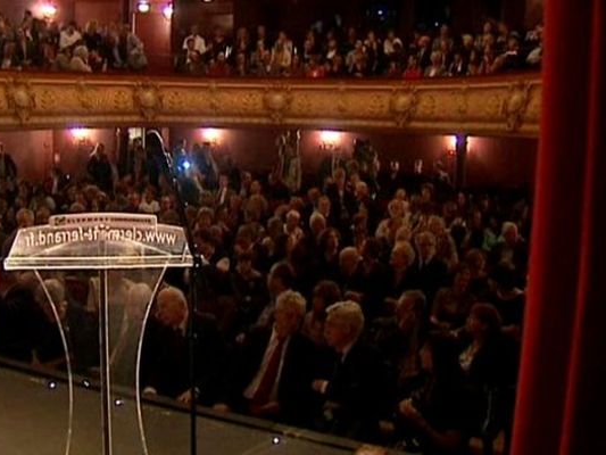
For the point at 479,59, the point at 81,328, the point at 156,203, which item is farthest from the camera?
the point at 479,59

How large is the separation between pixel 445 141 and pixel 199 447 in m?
12.5

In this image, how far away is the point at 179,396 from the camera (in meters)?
4.19

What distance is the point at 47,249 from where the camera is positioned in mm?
2131

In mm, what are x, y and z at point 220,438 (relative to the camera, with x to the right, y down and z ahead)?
(-320, 814, 3358)

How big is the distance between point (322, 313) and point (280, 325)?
394 mm

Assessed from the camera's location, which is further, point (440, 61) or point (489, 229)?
point (440, 61)

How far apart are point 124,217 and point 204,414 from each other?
1.62 meters

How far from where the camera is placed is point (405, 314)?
4.66 metres

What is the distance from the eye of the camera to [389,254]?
6802mm

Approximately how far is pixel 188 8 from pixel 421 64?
7.07 metres

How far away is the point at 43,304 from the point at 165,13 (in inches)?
577

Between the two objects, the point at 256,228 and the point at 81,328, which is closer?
the point at 81,328

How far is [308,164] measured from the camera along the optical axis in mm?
16440

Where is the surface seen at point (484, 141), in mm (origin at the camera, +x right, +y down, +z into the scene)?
(3054, -1441, 14664)

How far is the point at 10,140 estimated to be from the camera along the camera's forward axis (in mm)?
15320

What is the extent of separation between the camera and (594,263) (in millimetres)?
999

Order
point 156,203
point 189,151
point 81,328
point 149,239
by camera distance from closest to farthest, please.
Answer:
1. point 149,239
2. point 81,328
3. point 156,203
4. point 189,151

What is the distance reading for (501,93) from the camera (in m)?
11.5

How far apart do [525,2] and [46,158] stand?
9.01m

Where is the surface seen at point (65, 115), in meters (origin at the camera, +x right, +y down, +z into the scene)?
(-3.67, -1.73, 13.41)

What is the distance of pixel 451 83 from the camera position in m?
12.3

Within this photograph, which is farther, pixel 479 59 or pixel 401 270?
pixel 479 59
